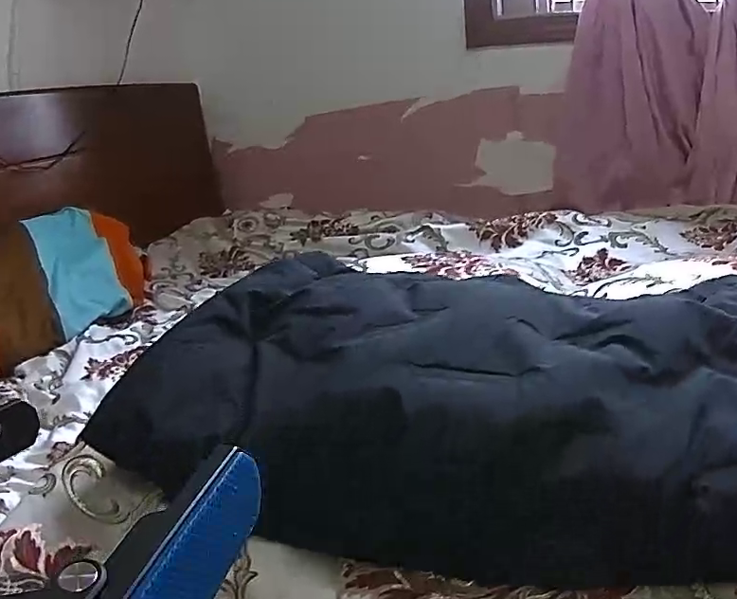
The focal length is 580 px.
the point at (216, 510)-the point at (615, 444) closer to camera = point at (216, 510)
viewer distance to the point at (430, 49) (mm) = 1424
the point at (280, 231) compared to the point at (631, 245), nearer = point at (631, 245)
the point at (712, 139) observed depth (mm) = 1137
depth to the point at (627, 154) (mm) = 1254
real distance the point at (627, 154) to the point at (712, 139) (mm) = 211
